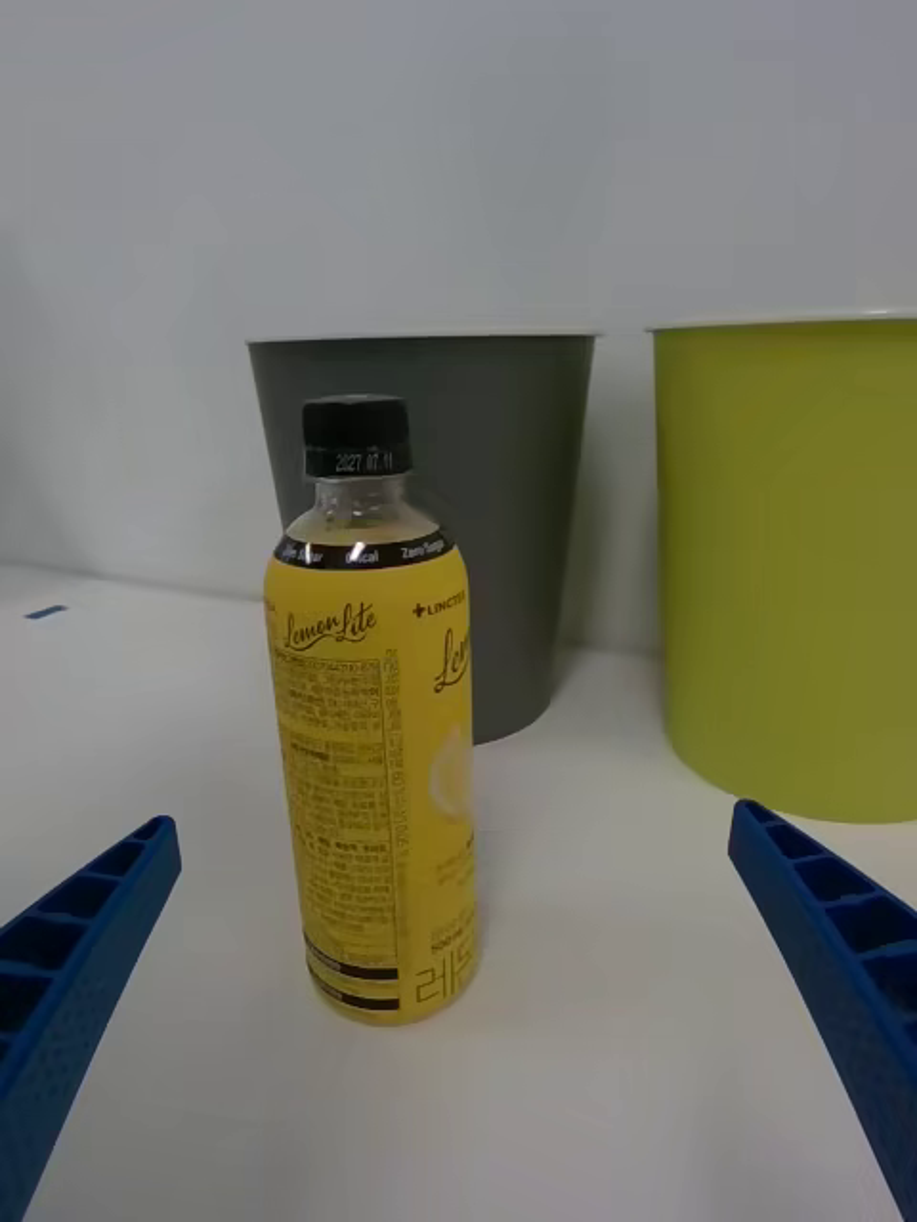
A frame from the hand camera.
Let's figure out how wide the yellow bottle is.
1. 5.9 cm
2. 12.6 cm
3. 26.9 cm
1. 5.9 cm

Say how far the gray bin near (497, 443) is from the yellow bottle near (367, 621).
1. 11.3 cm
2. 3.8 cm
3. 19.3 cm
4. 6.6 cm
3. 19.3 cm

What is the distance between the camera and the yellow bottle?
1. 44.6 cm
2. 20.4 cm
2. 20.4 cm

